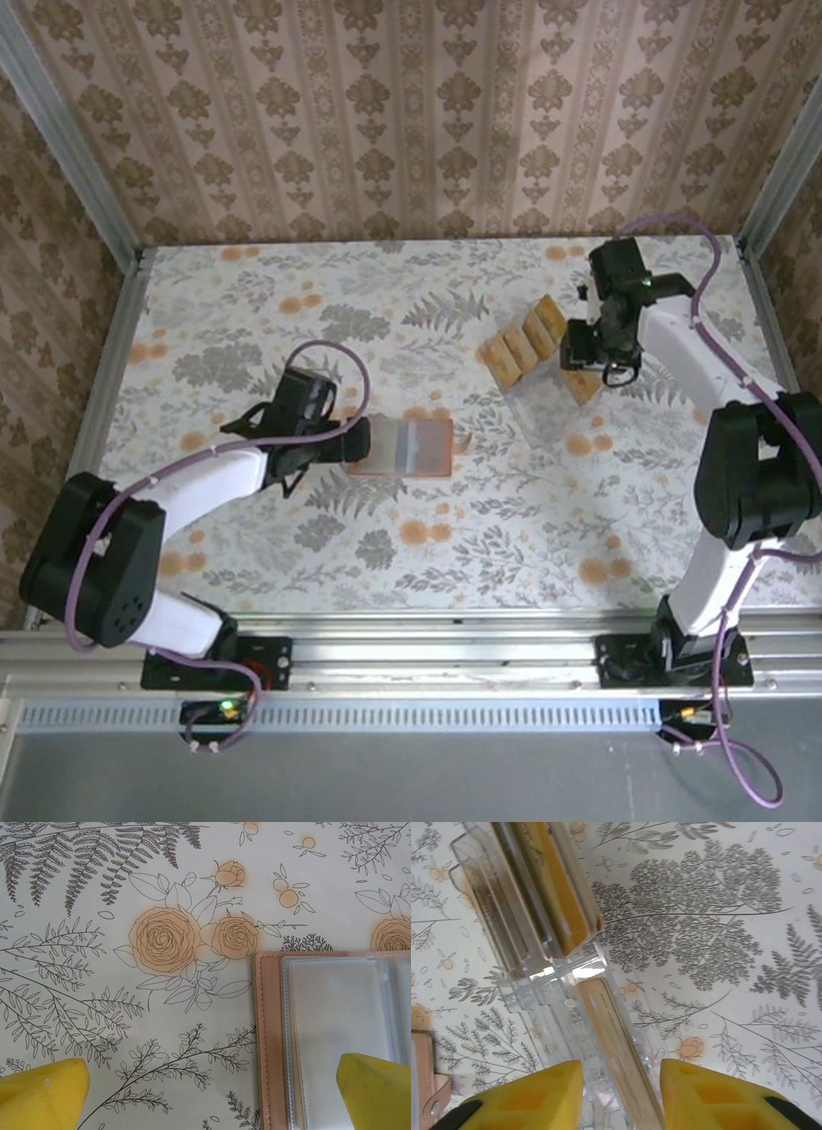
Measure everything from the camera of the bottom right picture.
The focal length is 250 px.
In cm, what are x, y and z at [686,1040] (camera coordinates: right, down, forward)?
(5.4, 5.1, 19.8)

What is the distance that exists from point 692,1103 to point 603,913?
15.8cm

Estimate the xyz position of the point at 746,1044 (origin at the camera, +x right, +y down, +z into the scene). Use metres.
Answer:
(0.099, 0.053, 0.192)

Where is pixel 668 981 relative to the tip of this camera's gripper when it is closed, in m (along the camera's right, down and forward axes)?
(0.037, -0.031, 0.101)

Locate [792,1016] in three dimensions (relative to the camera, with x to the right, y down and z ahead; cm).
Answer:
(13.0, 3.0, 18.5)

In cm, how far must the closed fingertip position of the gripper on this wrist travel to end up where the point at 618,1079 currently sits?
12.5

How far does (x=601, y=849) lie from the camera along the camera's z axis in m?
0.19

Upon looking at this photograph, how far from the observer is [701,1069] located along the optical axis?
0.262 feet

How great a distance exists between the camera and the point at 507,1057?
0.22 meters

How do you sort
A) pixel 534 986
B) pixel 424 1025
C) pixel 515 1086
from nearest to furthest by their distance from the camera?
pixel 515 1086 → pixel 534 986 → pixel 424 1025

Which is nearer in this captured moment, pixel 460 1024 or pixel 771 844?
pixel 771 844

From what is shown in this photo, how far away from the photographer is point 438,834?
0.679ft

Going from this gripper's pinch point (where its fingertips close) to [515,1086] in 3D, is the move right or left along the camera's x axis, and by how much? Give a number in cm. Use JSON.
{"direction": "left", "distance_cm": 3.1}

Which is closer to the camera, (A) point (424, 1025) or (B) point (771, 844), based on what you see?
(B) point (771, 844)

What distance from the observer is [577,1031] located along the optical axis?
210mm

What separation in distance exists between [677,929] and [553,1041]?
13.8cm

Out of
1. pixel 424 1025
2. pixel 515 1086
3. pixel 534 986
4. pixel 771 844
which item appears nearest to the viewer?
pixel 515 1086

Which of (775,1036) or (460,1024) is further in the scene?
(460,1024)

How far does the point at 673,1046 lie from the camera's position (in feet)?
0.66

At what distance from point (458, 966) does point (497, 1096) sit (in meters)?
0.19

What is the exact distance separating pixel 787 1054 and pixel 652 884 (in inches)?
6.47

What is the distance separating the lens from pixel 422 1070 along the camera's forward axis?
0.23 metres

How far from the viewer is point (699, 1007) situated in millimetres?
194

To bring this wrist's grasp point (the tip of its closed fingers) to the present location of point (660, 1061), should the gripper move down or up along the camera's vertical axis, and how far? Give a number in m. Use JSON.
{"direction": "down", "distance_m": 0.034}

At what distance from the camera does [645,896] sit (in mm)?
189

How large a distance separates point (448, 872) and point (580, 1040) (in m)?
0.18

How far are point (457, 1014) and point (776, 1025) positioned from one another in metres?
0.27
